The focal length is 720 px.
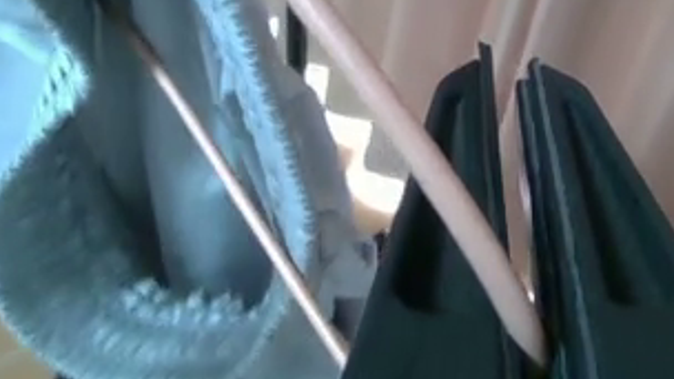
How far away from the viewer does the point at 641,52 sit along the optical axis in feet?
2.30

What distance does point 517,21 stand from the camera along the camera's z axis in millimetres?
820

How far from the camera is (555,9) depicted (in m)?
0.77

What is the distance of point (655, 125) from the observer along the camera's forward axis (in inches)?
29.15

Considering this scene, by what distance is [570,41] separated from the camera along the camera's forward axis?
0.78m

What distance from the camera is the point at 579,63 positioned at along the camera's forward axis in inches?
30.67

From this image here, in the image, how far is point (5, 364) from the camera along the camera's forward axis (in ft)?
3.80
